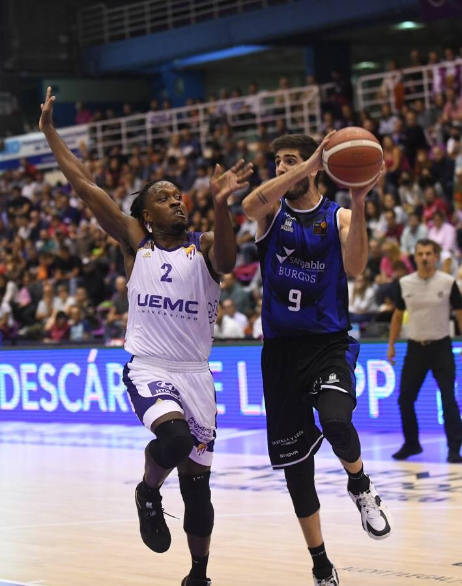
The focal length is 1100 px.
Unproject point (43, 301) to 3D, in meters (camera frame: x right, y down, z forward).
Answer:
(-3.44, 0.15, 20.17)

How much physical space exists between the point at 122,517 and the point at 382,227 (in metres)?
9.25

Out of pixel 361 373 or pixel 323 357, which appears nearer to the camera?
pixel 323 357

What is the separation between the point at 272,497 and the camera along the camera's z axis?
911cm

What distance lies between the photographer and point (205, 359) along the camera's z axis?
5.90 meters

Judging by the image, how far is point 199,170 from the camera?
21.6 metres

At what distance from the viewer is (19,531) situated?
8.01 metres

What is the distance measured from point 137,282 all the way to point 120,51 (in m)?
24.7

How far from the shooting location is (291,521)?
8.02 metres

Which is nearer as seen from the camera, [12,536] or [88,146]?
[12,536]

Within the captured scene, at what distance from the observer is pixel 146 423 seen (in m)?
5.64

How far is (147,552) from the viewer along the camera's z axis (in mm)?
7086

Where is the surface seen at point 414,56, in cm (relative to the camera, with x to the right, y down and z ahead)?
(356, -459, 2138)

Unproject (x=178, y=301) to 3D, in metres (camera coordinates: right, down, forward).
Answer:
(-0.27, 0.04, 5.77)

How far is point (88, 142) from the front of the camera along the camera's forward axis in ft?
90.2

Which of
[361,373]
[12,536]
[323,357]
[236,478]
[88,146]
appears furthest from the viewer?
[88,146]

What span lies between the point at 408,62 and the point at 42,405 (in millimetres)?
17897

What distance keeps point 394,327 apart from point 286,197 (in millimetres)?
5142

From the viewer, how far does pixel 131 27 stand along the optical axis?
30.8 m

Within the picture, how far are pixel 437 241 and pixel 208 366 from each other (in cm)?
1023

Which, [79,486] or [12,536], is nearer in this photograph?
[12,536]

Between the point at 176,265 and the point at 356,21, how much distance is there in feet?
64.5

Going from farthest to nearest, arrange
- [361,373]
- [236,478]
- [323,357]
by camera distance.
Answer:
[361,373], [236,478], [323,357]
